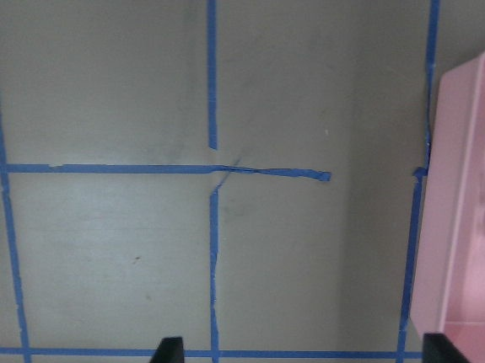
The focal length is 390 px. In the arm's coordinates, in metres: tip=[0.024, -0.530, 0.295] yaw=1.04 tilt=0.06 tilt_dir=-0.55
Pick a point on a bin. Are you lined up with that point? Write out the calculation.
Bin: at (439, 210)
Going straight down, the gripper lands at: (284, 211)
Offset right in the picture ≈ 0.161 m
Offset up in the picture ≈ 0.004 m
Picture right, in the arm's axes = (cos(yaw), sin(yaw)) = (cos(1.04), sin(1.04)) = (0.506, 0.862)
Picture up, in the arm's axes = (-sin(yaw), cos(yaw)) = (-0.862, 0.506)
Move = offset right × picture right + offset up × picture up = 0.161 × (0.506, 0.862) + 0.004 × (-0.862, 0.506) = (0.078, 0.141) m
Target = tip + move = (0.024, -0.530) + (0.078, 0.141) = (0.102, -0.389) m
Length of the move = √(0.078² + 0.141²) = 0.161 m
Lined up (within 0.02 m)? 0.161 ≥ 0.02, so no
